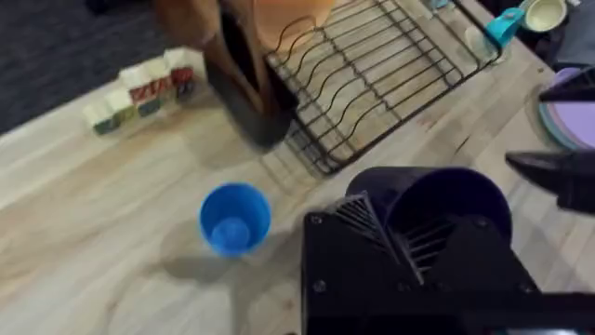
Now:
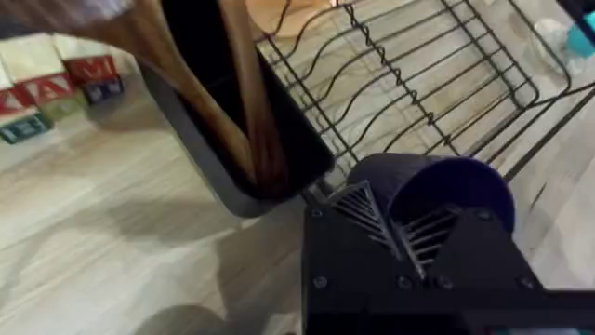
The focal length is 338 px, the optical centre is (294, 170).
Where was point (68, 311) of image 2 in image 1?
[176, 194]
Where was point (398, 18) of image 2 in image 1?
[358, 33]
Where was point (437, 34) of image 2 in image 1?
[386, 41]
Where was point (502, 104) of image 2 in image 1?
[435, 83]
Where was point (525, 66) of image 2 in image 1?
[455, 58]
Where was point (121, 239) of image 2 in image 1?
[198, 162]
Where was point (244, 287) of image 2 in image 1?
[265, 187]
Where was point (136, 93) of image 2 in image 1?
[201, 88]
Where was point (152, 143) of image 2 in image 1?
[210, 114]
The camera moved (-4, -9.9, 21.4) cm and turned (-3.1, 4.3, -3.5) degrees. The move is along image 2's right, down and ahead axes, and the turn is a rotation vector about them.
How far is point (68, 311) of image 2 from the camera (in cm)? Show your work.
Same point in image 1: (176, 194)
Lens distortion: small
Corrected for the turn = (176, 194) rotated by (3.1, -4.3, 3.5) degrees = (146, 168)
Parallax in y = 168 - 311 = -143 px
Pixels from centre = 168 - 170 = -2 px
Depth = (focal length · move down - pixels from centre · move ahead) / parallax = (338 · (-9.9) - (-2) · 21.4) / (-143) = (-3346.2 - (-42.8)) / (-143) = -3303.4 / (-143) = 23.1 cm
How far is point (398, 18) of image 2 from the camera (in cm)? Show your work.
Same point in image 1: (358, 33)
Lens distortion: small
Corrected for the turn = (358, 33) rotated by (3.1, -4.3, 3.5) degrees = (342, 17)
Parallax in x = 342 - 398 = -56 px
Pixels from centre = 342 - 294 = 48 px
Depth = (focal length · move right - pixels from centre · move ahead) / parallax = (338 · (-4) - 48 · 21.4) / (-56) = (-1352 - 1027.2) / (-56) = -2379.2 / (-56) = 42.5 cm
